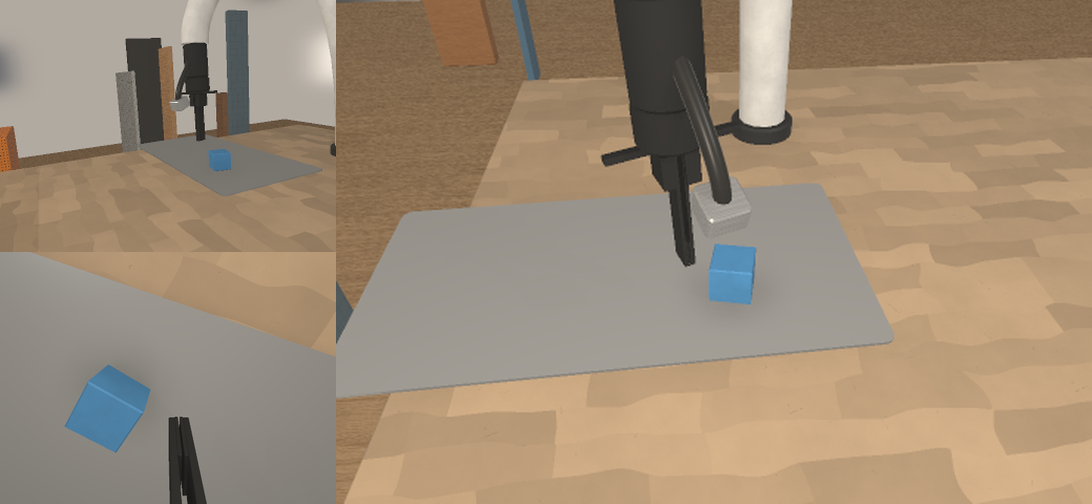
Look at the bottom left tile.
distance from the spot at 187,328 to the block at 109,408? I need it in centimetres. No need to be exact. About 8 centimetres, straight-line.
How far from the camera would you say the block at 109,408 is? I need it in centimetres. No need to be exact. Approximately 12 centimetres.
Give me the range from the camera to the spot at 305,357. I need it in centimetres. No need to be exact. Estimated at 15 centimetres.
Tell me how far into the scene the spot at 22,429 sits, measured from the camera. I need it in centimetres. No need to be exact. Roughly 18 centimetres from the viewpoint.
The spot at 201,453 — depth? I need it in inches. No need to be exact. I'd estimate 7 inches.
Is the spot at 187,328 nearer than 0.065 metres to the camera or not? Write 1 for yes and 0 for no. 0
